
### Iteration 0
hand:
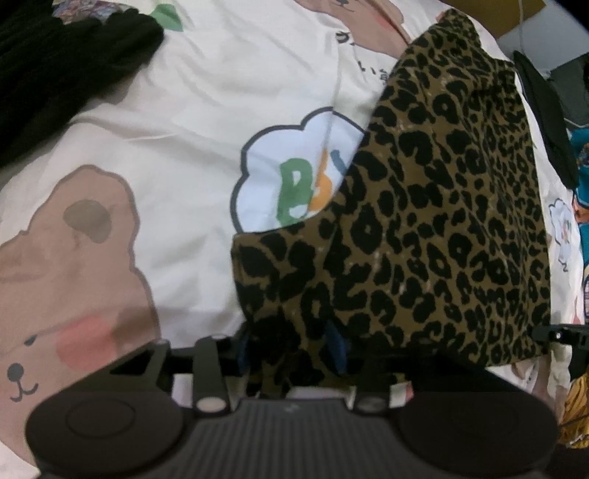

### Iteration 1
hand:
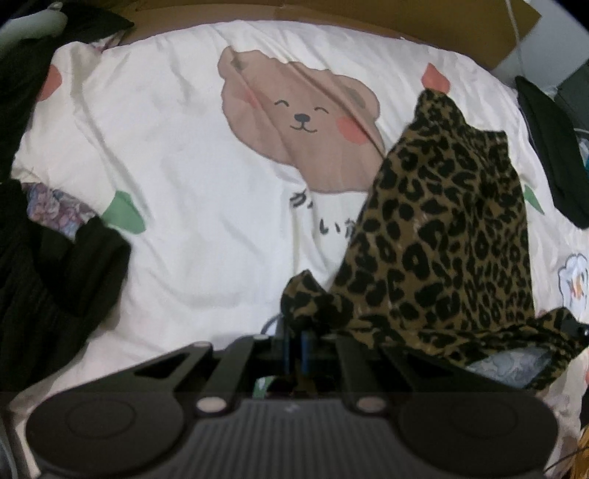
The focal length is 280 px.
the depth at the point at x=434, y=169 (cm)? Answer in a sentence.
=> The camera is separated from the point at x=434, y=169 by 24.1 cm.
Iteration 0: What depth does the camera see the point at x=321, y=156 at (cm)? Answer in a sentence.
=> Along the camera's viewing axis, the point at x=321, y=156 is 25.7 cm out.
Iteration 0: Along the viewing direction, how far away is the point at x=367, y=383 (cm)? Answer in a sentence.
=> The camera sees the point at x=367, y=383 at a depth of 6.9 cm.
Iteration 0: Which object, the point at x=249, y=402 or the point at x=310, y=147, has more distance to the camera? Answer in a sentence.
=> Of the pair the point at x=249, y=402 and the point at x=310, y=147, the one farther out is the point at x=310, y=147.
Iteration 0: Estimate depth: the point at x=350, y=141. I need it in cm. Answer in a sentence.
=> Measured from the camera, the point at x=350, y=141 is 26.9 cm away.
